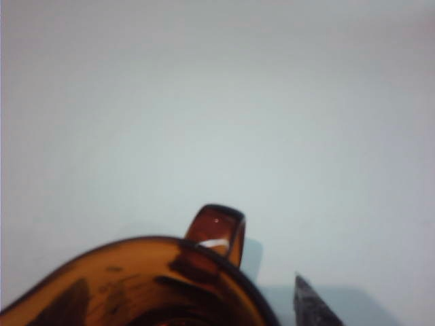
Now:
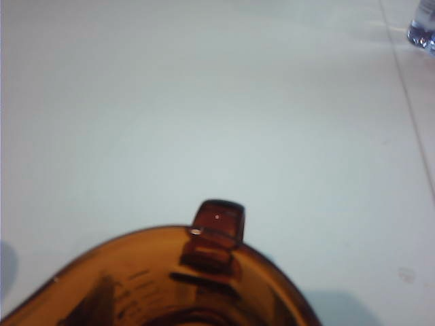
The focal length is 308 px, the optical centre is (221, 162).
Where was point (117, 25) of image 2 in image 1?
out of view
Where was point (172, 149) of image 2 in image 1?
[188, 110]
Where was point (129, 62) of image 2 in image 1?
[138, 18]
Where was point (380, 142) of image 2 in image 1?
out of view
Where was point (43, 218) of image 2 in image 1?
[26, 186]
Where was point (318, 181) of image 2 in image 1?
[373, 151]
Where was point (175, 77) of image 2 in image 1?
[191, 33]
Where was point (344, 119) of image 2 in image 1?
[400, 80]
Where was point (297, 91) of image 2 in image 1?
[339, 49]
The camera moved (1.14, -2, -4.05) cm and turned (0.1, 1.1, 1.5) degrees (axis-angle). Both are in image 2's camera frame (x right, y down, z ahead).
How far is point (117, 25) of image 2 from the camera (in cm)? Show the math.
In image 1: out of view, so can't triangulate
Depth by eye ≈ 32.2 cm
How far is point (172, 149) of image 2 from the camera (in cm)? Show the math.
In image 1: (188, 110)
Lens distortion: small
Without the rotation = (188, 110) rotated by (-0.1, -1.1, -1.5) degrees = (181, 111)
Parallax in y = 111 − 149 = -38 px
Pixels from centre = 111 − 162 = -51 px
Depth = (focal length × move down − pixels from centre × move ahead) / parallax = (308 × (-2) − (-51) × (-4.05)) / (-38) = (-616 − 206.55) / (-38) = -822.55 / (-38) = 21.6 cm
